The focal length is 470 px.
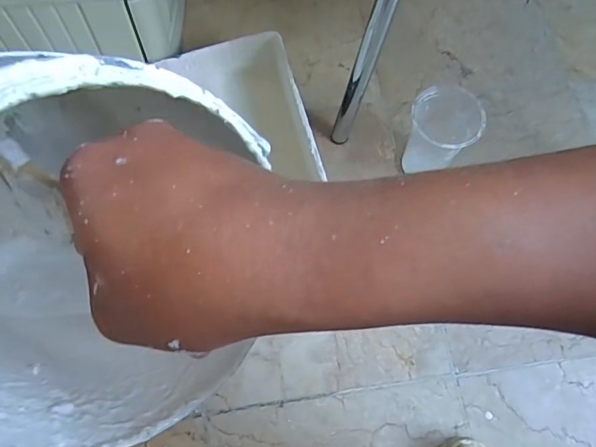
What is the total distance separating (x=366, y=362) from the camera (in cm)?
56.9

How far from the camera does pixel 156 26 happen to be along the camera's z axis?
595mm

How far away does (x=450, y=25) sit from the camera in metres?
0.754

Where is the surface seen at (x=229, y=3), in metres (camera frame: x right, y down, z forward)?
(-0.113, -0.361, 0.765)

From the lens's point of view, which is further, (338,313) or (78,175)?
(78,175)

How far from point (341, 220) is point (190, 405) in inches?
6.49

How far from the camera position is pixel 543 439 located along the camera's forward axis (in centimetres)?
54.6

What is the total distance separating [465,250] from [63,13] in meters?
0.589

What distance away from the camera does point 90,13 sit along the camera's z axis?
21.76 inches

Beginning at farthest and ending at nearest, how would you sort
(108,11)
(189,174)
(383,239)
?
(108,11)
(189,174)
(383,239)

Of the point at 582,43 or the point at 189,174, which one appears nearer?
the point at 189,174

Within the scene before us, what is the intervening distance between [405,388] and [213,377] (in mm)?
364

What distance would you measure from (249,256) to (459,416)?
0.508 m

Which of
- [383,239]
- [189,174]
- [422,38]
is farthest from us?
[422,38]

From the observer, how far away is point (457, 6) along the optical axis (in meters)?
0.765

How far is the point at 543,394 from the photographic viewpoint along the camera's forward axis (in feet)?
1.841

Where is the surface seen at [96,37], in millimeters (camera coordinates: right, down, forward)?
(-252, -232, 583)

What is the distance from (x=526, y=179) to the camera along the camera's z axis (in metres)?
0.139

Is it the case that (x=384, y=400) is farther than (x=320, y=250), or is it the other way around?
(x=384, y=400)

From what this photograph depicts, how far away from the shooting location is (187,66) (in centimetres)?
65.2

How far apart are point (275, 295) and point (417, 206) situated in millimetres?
49

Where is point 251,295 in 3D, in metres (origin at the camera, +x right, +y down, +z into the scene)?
(-0.014, 0.022, 0.140)

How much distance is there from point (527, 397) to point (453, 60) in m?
0.497
